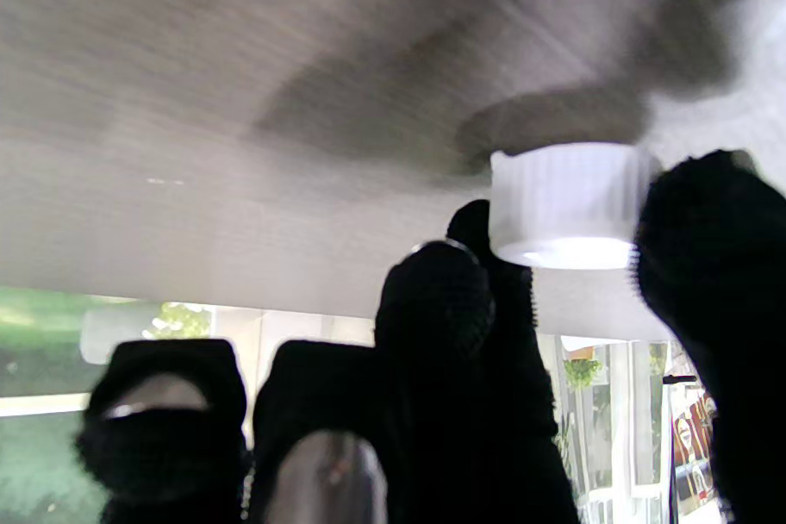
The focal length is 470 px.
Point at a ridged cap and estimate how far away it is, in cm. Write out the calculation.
Pixel: (568, 207)
Opposite edges: (491, 205), (642, 207)
Span in pixels = √((642 - 491)² + (207 - 205)²) = 151 px
Physical span ≈ 2.5 cm
Distance from the camera = focal length · physical span / span in pixels = 470 · 2.5 / 151 = 7.8 cm
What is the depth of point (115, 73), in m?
0.066
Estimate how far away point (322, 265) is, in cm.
21.1
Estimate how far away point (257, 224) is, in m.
0.142
